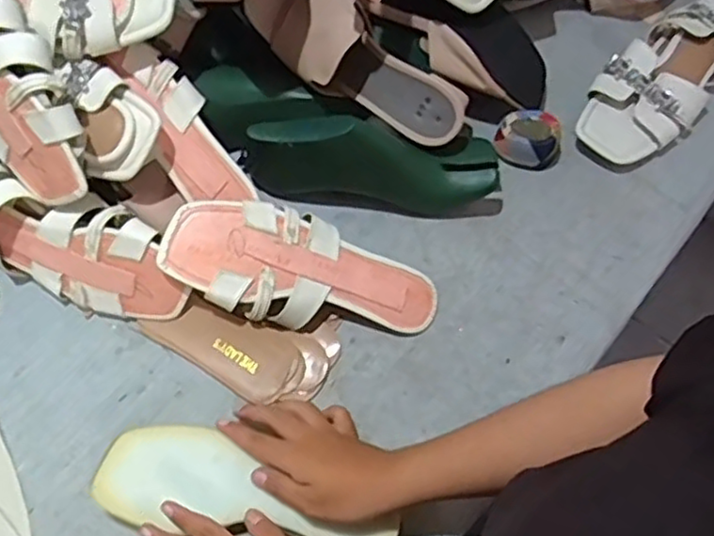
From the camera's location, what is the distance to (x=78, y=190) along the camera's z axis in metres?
0.552

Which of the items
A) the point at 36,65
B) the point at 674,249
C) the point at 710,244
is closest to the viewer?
the point at 36,65

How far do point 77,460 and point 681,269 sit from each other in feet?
3.826

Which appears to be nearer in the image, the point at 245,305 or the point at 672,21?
the point at 245,305

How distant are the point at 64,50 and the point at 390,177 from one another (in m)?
0.297

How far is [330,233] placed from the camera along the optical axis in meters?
0.603

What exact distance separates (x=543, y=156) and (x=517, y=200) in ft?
0.159

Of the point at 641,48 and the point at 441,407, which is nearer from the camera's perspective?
the point at 441,407

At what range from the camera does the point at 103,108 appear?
571mm

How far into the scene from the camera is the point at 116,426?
0.584m

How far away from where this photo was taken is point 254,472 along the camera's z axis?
53.5 cm

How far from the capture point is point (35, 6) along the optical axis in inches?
21.60

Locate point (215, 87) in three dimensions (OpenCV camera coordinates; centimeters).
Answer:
(-13.3, -17.0, 64.8)

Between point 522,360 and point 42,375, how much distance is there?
0.423 m

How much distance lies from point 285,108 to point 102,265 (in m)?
0.226

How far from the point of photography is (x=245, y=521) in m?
0.516

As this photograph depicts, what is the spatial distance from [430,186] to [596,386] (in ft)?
0.910

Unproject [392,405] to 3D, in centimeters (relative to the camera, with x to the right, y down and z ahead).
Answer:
(3.1, 12.1, 60.3)

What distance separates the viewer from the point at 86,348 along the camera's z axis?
61.0 centimetres

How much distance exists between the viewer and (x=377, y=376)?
0.610 m

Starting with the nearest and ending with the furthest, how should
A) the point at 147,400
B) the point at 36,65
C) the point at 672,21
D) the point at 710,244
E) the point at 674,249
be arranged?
1. the point at 36,65
2. the point at 147,400
3. the point at 674,249
4. the point at 672,21
5. the point at 710,244

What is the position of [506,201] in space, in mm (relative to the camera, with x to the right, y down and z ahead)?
(147, -65, 683)

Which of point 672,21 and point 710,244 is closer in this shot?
point 672,21
